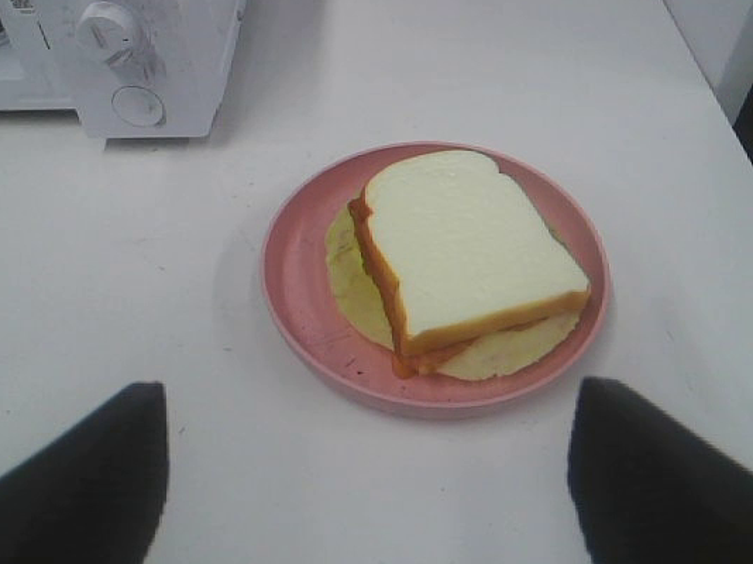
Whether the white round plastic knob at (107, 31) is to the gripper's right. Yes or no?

no

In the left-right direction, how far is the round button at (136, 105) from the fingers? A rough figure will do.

left: 0.16 m

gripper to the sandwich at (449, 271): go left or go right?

right

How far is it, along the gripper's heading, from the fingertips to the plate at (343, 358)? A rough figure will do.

0.26 m

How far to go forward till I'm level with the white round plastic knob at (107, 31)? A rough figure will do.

0.36 m

